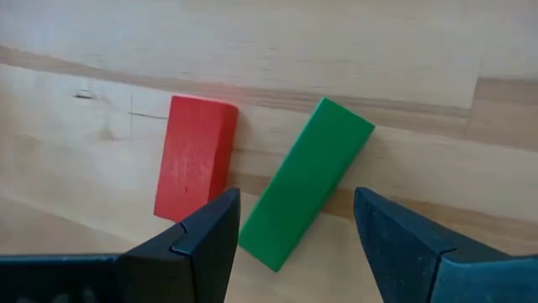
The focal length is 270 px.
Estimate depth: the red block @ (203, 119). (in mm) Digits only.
130

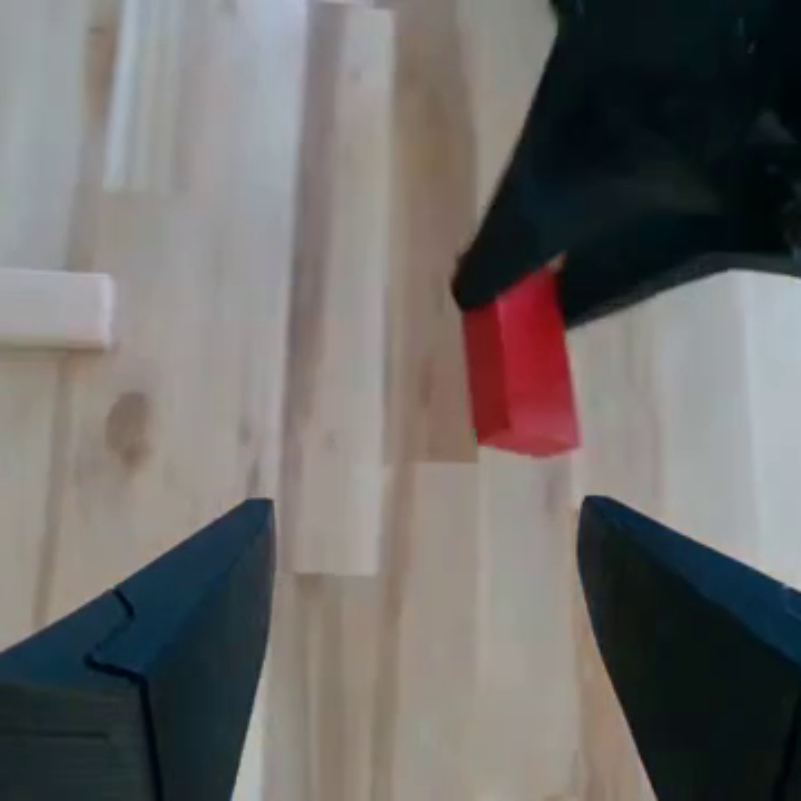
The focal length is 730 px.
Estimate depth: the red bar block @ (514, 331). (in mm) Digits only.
199

